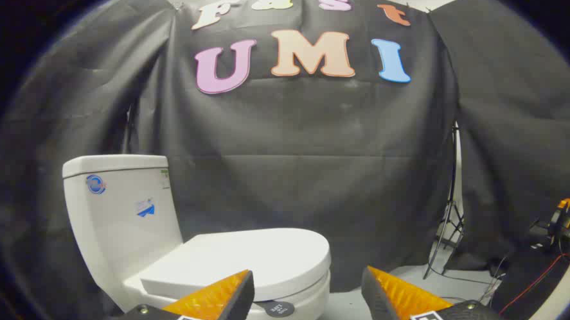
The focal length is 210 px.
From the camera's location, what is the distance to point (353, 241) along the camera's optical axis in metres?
0.80

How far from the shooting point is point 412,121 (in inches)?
31.01

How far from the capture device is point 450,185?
81.9 centimetres

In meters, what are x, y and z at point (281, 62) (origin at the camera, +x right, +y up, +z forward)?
(-0.027, 0.511, 0.861)

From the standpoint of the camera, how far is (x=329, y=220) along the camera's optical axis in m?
0.81

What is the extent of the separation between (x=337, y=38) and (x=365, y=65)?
0.21 m

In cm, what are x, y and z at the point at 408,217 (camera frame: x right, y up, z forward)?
(55.5, -28.2, 79.7)

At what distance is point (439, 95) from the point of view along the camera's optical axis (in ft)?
2.57

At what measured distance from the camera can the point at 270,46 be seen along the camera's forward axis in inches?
34.14

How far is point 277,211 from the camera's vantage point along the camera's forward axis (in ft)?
2.74

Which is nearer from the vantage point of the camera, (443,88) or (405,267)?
(443,88)

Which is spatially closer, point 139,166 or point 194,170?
point 139,166

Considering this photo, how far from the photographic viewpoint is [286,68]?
2.819ft

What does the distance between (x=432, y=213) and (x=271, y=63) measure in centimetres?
110.7

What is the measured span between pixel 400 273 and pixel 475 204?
602 millimetres

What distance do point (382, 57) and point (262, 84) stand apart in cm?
58.0

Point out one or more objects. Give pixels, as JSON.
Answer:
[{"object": "closed toilet lid", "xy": [252, 260]}]
